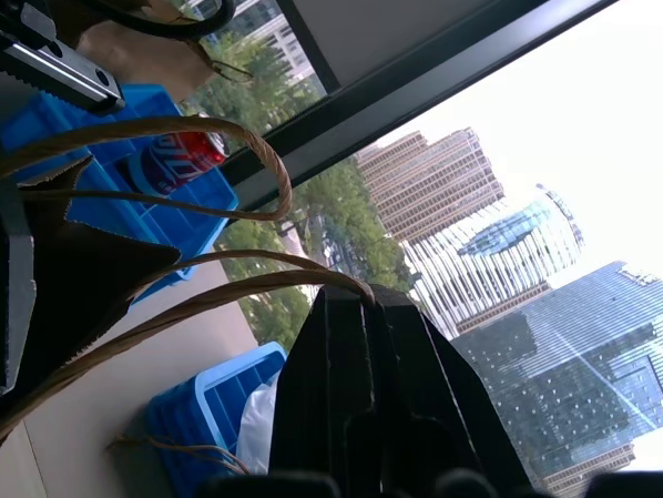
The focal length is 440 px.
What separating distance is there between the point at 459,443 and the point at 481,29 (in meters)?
0.784

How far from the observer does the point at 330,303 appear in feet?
0.267

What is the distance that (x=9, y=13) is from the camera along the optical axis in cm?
10.6

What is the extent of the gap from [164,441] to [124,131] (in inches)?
14.25

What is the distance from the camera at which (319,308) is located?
0.263ft

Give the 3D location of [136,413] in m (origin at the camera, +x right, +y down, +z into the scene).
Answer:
(-0.174, 0.146, 0.387)

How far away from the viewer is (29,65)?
0.398ft

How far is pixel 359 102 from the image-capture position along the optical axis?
0.731 m

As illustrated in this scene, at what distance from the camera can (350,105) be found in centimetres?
73.4

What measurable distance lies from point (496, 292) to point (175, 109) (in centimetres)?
63.7

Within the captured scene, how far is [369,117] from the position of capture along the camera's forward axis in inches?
29.77

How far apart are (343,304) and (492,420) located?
31mm

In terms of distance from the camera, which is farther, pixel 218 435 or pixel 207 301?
pixel 218 435

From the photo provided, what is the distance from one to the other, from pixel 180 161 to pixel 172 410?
24.4 cm

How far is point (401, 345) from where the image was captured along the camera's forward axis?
0.071m

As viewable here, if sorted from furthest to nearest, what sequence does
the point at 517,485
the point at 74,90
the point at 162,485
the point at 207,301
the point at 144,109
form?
1. the point at 144,109
2. the point at 162,485
3. the point at 74,90
4. the point at 207,301
5. the point at 517,485

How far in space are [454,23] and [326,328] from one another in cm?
76.6

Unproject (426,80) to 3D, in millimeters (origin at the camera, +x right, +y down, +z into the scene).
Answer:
(159, -283, 734)

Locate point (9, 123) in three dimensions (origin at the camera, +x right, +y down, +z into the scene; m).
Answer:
(-0.240, -0.093, 0.317)

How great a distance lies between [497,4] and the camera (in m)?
0.698

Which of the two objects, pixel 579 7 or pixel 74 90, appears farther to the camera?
pixel 579 7

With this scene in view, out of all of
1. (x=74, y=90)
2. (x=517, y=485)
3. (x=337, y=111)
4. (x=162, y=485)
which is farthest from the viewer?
(x=337, y=111)
